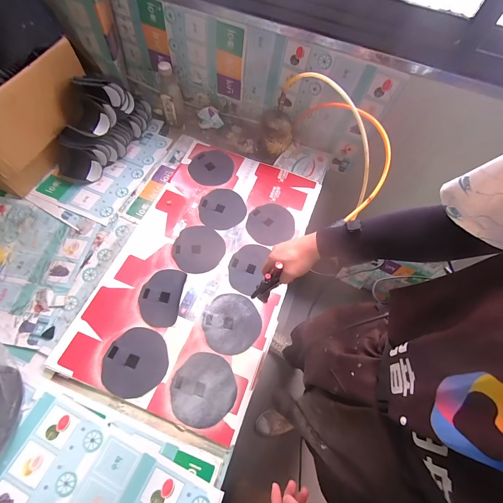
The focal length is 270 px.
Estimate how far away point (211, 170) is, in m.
0.895
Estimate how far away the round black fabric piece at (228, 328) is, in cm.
67.8
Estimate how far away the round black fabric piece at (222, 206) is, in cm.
83.2
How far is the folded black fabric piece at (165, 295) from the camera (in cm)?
69.2
